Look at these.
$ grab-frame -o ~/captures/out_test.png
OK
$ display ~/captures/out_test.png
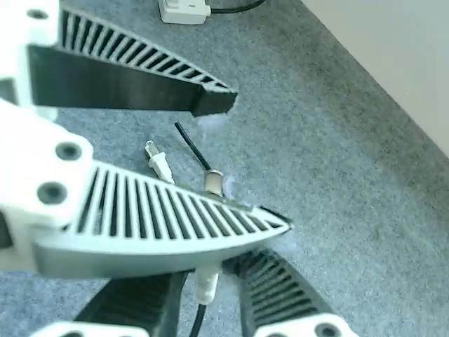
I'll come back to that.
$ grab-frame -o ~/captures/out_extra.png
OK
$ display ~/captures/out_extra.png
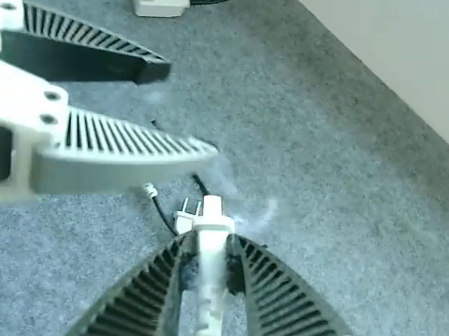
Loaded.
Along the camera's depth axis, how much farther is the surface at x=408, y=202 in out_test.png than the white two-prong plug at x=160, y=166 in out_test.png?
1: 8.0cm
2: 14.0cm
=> 2
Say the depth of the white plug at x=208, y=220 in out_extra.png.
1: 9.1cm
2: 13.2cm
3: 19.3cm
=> 2
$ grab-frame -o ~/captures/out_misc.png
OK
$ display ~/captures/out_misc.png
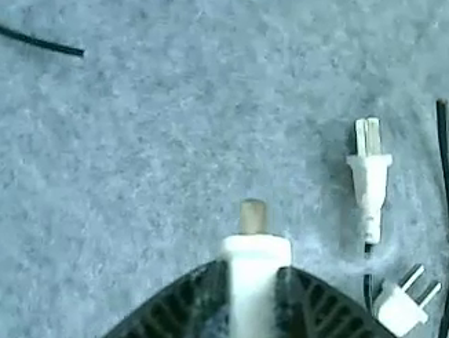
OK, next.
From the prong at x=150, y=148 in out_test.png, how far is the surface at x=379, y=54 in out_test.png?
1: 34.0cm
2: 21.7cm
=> 1
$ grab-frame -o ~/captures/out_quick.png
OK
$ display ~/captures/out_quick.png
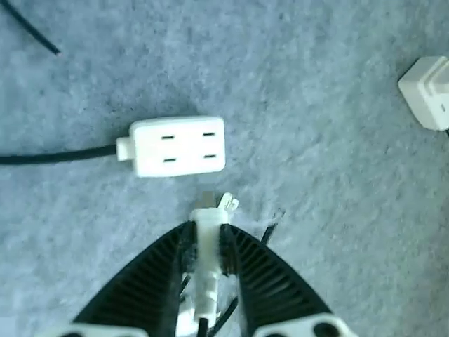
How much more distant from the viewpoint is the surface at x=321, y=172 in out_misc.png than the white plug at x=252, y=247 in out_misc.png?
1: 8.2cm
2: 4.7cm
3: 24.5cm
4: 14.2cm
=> 4
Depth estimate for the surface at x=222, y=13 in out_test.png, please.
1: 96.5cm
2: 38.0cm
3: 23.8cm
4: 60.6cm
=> 2
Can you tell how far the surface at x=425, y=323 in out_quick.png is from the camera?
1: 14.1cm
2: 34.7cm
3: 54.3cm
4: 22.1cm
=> 2
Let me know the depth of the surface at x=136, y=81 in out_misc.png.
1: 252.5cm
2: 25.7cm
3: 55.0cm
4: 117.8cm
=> 2
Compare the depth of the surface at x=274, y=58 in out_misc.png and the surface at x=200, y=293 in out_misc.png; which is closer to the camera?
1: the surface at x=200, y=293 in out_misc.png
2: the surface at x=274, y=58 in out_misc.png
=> 1
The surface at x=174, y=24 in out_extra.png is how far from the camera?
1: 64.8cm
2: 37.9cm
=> 2
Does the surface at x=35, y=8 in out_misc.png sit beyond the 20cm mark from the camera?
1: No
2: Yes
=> 2
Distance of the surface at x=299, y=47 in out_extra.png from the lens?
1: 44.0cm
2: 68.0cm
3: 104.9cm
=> 1
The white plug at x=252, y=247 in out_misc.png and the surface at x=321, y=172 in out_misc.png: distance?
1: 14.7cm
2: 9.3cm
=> 1
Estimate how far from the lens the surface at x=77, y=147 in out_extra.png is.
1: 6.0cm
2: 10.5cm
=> 2
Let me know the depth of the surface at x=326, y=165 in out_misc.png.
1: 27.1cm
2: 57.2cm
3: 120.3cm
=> 1
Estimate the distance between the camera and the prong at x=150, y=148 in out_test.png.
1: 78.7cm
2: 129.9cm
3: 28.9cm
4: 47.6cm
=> 3
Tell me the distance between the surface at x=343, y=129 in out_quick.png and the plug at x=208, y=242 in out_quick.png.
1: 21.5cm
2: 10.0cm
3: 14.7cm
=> 3
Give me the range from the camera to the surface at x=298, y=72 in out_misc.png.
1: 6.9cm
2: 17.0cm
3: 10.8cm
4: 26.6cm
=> 4
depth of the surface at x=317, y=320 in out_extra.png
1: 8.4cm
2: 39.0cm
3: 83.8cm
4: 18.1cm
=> 1
